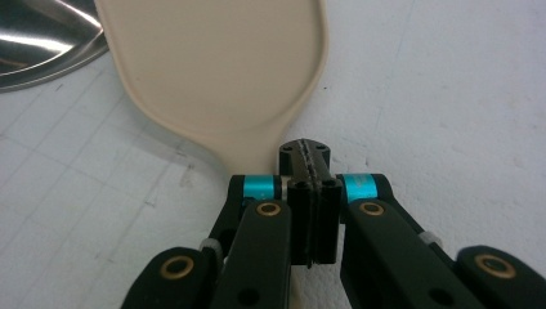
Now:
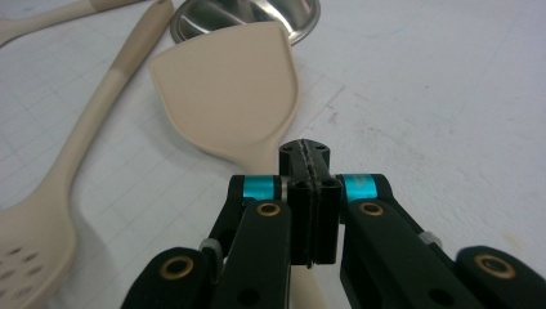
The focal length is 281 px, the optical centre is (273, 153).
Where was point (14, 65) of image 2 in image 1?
out of view
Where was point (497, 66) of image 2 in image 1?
[413, 36]
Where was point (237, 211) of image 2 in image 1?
on the gripper
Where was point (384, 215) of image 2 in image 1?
on the gripper
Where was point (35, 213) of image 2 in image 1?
out of view
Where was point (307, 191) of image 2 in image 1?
on the gripper
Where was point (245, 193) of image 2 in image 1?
on the gripper
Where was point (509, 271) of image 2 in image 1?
on the gripper
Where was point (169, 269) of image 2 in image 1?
on the gripper
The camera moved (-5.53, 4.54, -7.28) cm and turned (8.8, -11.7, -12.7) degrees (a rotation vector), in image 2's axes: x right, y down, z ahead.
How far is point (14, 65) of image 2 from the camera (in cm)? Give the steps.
In image 1: out of view, so can't triangulate
Depth ≈ 26.6 cm
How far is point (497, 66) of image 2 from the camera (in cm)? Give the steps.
In image 1: (413, 36)
Lens distortion: small
With the camera's turn undone = (413, 36) rotated by (-8.8, 11.7, 12.7) degrees = (506, 114)
Parallax in y = 114 - 66 = 48 px
Pixels from centre = 114 - 153 = -39 px
Depth = (focal length * move down - pixels from centre * move ahead) / parallax = (281 * 4.54 - (-39) * (-7.28)) / 48 = (1275.74 - 283.92) / 48 = 991.82 / 48 = 20.7 cm
